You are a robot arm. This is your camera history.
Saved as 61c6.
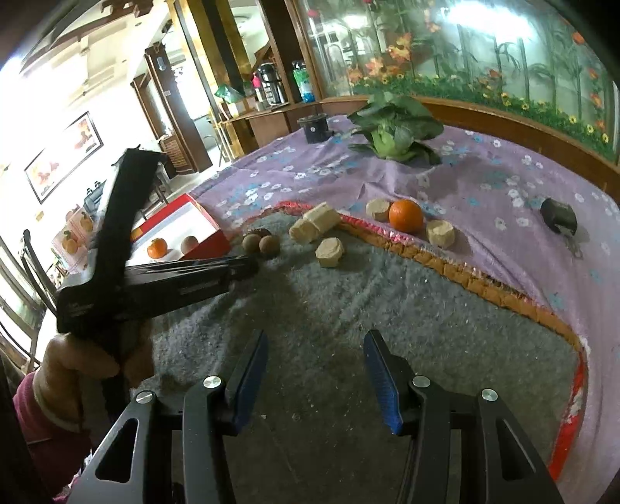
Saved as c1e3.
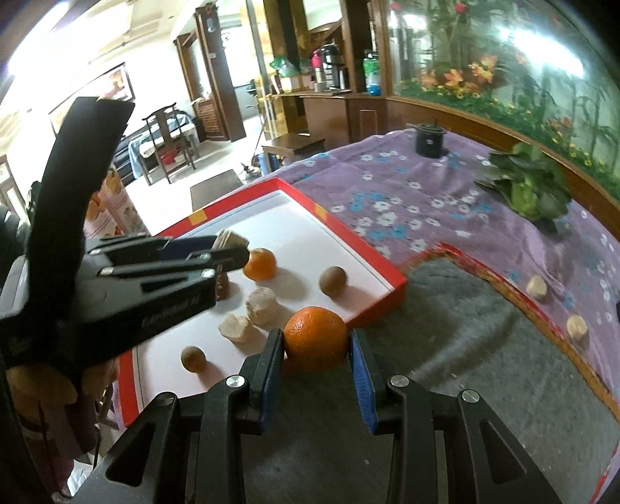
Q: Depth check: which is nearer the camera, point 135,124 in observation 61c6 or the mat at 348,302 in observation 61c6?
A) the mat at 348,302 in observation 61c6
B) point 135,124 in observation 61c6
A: A
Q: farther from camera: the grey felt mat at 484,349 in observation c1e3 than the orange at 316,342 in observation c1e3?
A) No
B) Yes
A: B
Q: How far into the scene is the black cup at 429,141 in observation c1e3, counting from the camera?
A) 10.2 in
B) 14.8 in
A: B
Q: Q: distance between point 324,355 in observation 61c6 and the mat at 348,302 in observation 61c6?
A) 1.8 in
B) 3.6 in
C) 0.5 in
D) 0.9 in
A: A
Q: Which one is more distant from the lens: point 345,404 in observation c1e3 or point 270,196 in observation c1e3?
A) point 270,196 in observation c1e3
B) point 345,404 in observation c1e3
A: A
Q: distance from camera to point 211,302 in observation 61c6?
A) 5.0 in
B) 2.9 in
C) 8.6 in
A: C
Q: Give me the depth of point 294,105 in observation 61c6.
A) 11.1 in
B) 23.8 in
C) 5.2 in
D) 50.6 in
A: D
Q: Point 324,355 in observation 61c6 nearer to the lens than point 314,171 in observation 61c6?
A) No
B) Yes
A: B
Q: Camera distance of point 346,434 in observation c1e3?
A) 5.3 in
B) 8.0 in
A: A
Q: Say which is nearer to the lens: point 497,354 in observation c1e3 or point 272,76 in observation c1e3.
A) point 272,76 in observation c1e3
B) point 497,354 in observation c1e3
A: B
